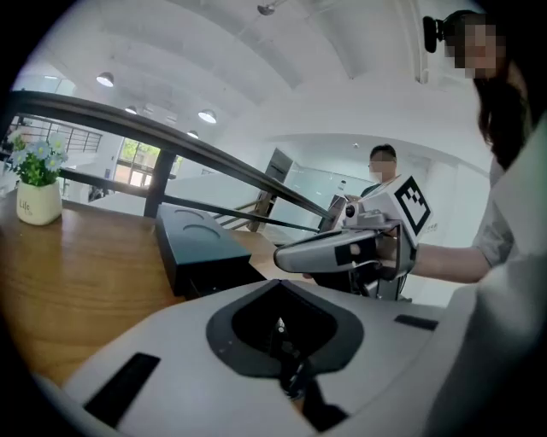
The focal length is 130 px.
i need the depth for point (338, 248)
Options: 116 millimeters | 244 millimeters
116 millimeters
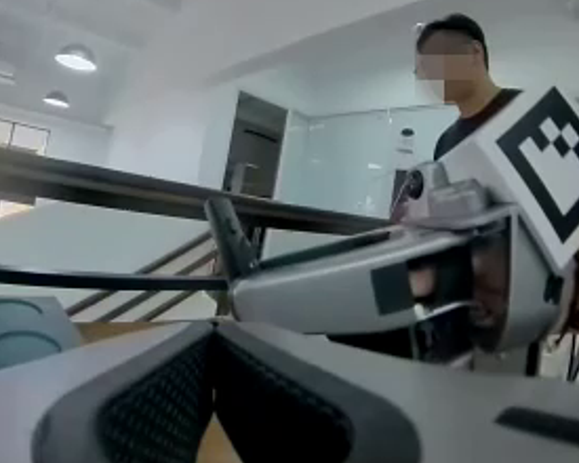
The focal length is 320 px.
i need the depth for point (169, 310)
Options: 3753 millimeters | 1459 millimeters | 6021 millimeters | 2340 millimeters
2340 millimeters
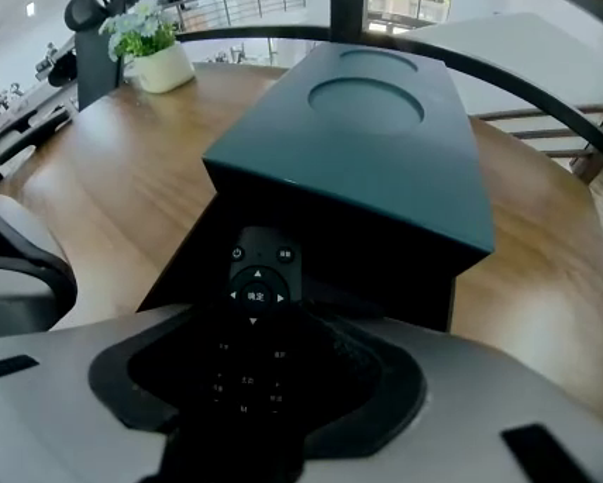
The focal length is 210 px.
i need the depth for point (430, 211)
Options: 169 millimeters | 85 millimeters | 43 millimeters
85 millimeters
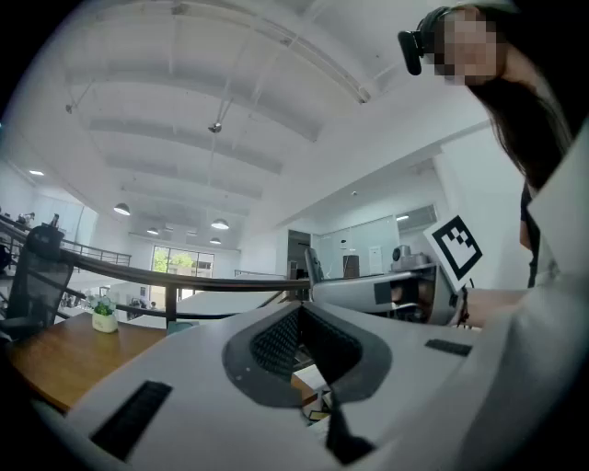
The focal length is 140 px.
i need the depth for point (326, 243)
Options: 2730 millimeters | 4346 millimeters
4346 millimeters
